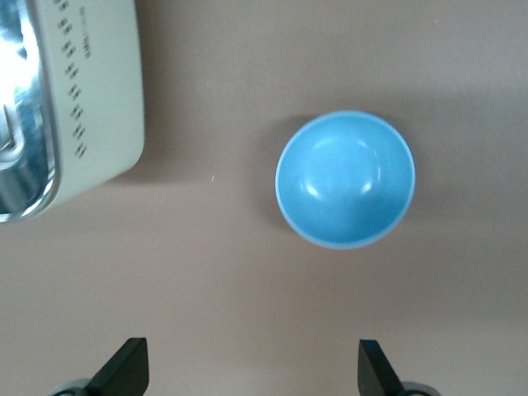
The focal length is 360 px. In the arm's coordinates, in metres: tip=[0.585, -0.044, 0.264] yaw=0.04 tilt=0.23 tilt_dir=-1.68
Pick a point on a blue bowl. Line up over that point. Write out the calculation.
Blue bowl: at (344, 179)
Going straight down, the gripper lands at: (273, 209)
Offset right in the image: about 0.078 m
Offset up in the image: about 0.038 m
Image right, in the arm's axes = (cos(yaw), sin(yaw)) = (cos(0.04), sin(0.04)) = (0.999, 0.040)
Image up, in the arm's axes = (-sin(yaw), cos(yaw)) = (-0.040, 0.999)
Move = offset right * image right + offset up * image up = 0.078 * (0.999, 0.040) + 0.038 * (-0.040, 0.999) = (0.076, 0.041) m
New position = tip + move = (0.585, -0.044) + (0.076, 0.041) = (0.661, -0.003) m
Distance to move = sqrt(0.076^2 + 0.041^2) = 0.086 m
Lined up before moving (within 0.02 m)? 0.086 >= 0.02, so no
